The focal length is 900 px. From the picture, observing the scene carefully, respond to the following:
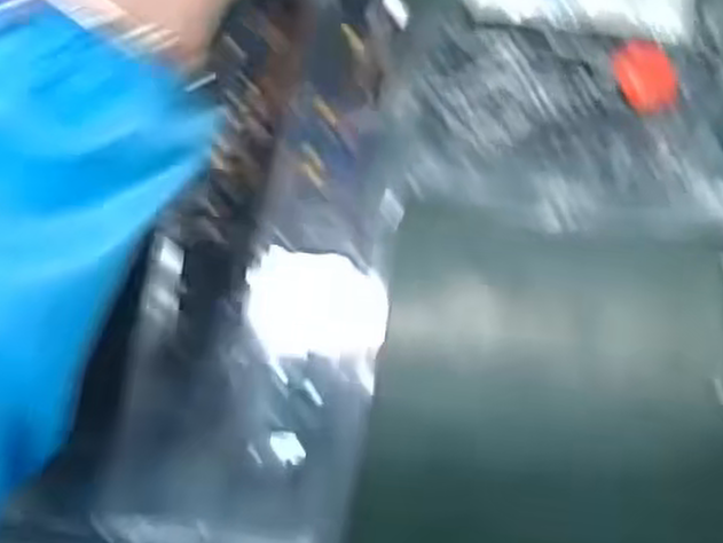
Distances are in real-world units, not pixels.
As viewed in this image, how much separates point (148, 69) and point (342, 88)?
16.6cm

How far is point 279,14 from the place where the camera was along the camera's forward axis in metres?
0.40

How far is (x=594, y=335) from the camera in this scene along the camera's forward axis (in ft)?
1.29

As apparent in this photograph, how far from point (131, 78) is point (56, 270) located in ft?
0.18

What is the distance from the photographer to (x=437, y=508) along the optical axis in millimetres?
411

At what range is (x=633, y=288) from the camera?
1.278 ft

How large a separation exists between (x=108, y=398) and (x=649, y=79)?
268 millimetres

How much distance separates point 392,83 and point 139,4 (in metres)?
0.18

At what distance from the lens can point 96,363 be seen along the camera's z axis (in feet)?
1.22

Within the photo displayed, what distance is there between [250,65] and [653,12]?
182 millimetres

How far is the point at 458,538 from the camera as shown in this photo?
410 mm

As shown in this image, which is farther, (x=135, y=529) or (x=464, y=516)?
(x=464, y=516)

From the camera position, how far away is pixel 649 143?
38.3 centimetres

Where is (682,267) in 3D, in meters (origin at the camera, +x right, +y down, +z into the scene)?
(0.140, -0.002, 0.385)

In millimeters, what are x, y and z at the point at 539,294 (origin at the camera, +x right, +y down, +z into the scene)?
(79, 10, 396)

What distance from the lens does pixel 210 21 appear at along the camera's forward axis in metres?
0.27

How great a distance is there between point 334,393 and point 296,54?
151 millimetres

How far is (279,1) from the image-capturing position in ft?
1.33

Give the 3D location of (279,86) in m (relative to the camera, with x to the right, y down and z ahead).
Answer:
(-0.037, -0.083, 0.403)
